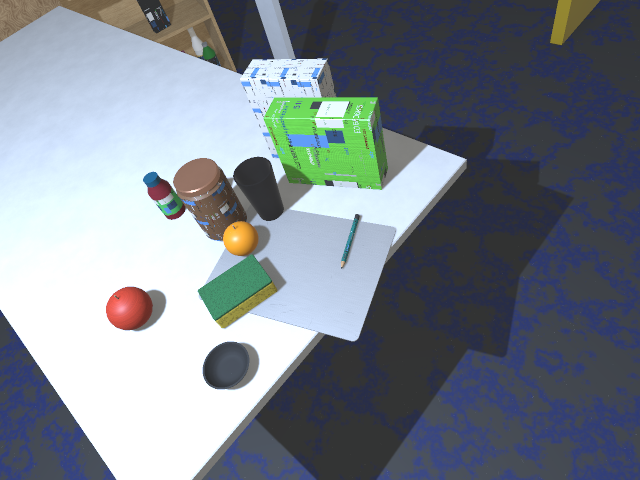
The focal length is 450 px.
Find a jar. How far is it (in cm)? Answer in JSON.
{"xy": [208, 197], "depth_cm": 77.0}
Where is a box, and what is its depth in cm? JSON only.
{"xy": [329, 140], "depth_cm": 78.8}
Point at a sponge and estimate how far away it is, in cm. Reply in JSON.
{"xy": [237, 291], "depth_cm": 74.4}
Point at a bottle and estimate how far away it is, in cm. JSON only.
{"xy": [164, 196], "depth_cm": 88.6}
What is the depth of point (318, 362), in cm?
137.9
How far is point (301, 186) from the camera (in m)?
0.910
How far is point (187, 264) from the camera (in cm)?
85.6
